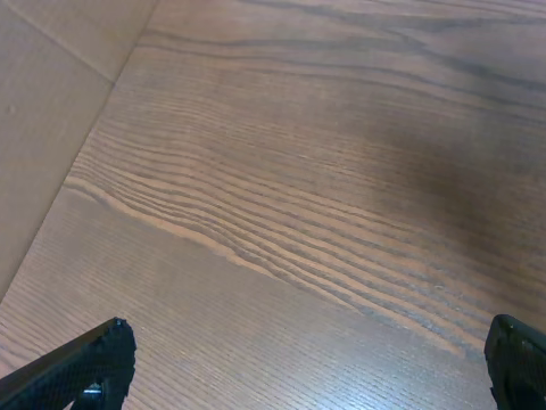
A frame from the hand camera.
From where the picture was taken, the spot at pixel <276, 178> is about 352 mm away.
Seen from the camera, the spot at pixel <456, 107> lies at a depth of 307 mm.
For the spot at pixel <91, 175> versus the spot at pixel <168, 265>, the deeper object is the spot at pixel <91, 175>.
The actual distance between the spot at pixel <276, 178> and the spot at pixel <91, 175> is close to 231 mm.
